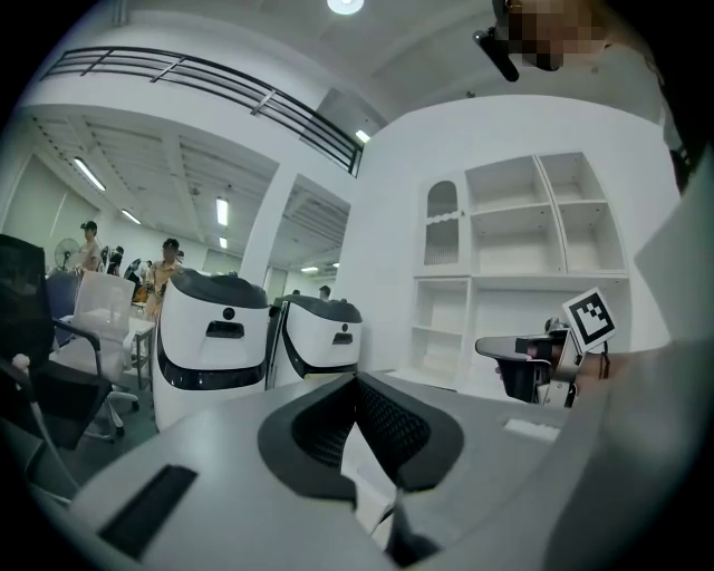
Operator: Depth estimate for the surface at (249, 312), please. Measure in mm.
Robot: 710 millimeters
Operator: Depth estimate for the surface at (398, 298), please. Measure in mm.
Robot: 1254 millimeters
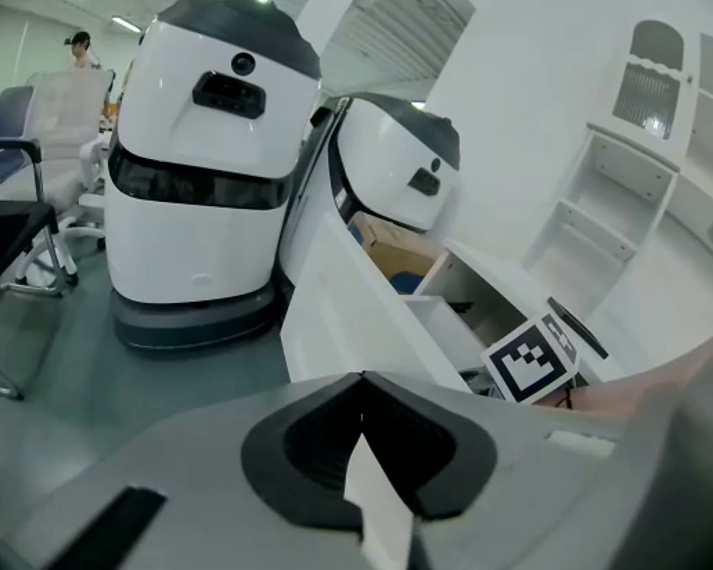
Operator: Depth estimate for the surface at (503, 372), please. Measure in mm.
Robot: 157 millimeters
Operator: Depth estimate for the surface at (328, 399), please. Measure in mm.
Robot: 83 millimeters
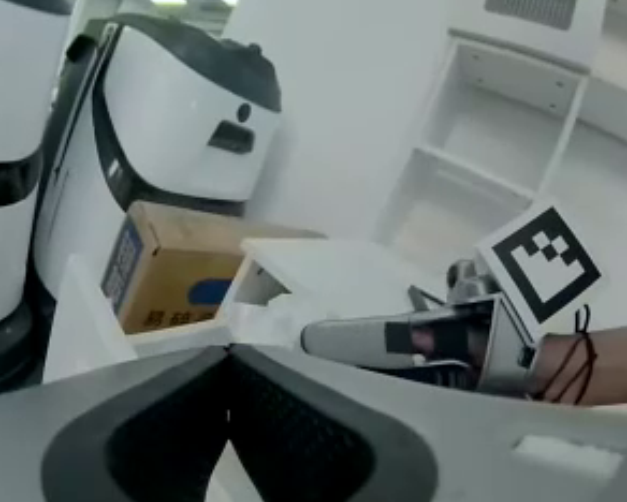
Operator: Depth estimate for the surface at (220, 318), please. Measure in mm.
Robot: 467 millimeters
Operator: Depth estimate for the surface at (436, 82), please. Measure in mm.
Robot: 646 millimeters
